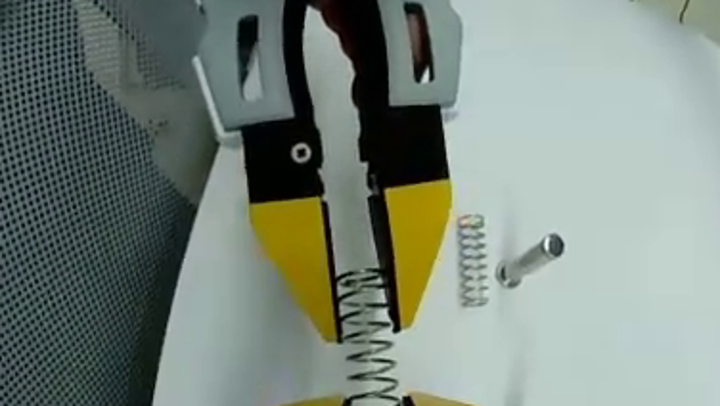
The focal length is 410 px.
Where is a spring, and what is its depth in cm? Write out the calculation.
Position in the image: (472, 226)
Edges: (473, 215), (473, 305)
Span in pixels = 305 − 215 = 90 px
Physical span ≈ 5.3 cm
Distance = focal length × physical span / span in pixels = 410 × 5.3 / 90 = 24.1 cm
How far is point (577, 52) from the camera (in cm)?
30.7
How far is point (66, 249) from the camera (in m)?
0.170
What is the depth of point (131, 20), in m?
0.185
